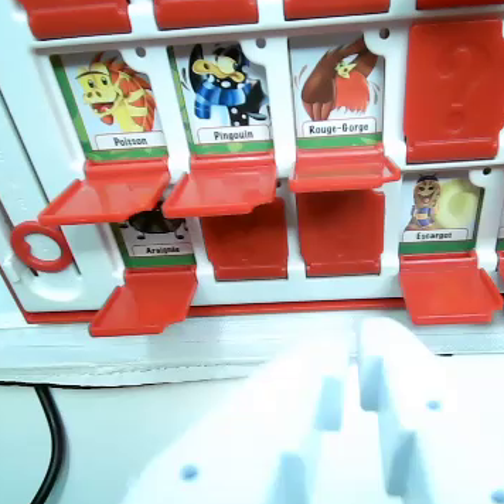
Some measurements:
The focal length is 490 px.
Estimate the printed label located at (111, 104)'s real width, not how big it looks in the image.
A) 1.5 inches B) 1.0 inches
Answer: B
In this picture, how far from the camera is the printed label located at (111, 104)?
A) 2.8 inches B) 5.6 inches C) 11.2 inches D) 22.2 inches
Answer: B
